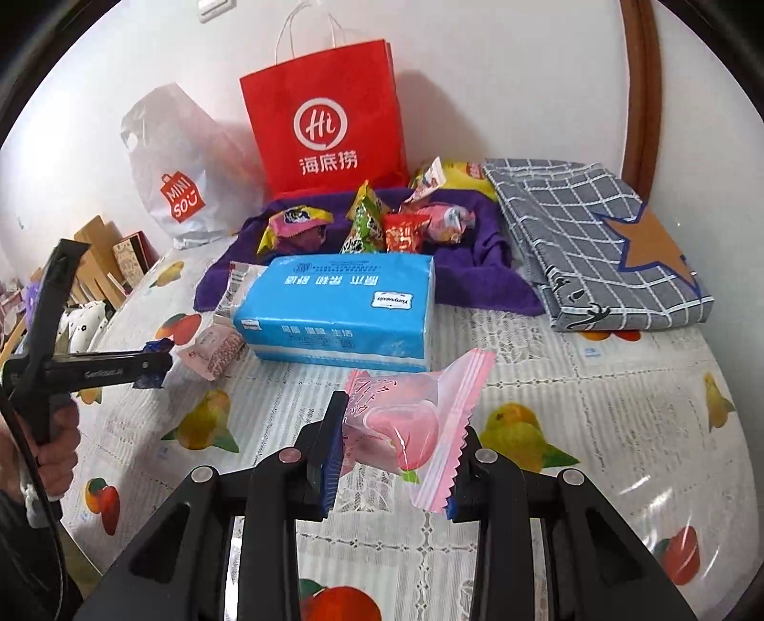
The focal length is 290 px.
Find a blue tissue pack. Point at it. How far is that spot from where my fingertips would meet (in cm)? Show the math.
Where the fingertips would meet: pixel (390, 406), depth: about 12.9 cm
Blue tissue pack: pixel (362, 311), depth: about 19.8 cm
Ahead = object depth - fingertip depth = 19.8 - 12.9 = 6.9 cm
Right of the fingertips: about -1.9 cm
Down from the fingertips: about -4.6 cm
Distance = sqrt(ahead^2 + right^2 + down^2) = sqrt(6.9^2 + (-1.9)^2 + (-4.6)^2) = 8.5 cm
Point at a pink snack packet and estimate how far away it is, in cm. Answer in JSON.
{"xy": [404, 425], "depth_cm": 9.1}
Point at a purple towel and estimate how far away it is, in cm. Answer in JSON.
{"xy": [473, 277], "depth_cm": 25.3}
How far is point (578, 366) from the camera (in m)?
0.207
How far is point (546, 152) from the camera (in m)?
0.427
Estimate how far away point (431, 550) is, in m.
0.134
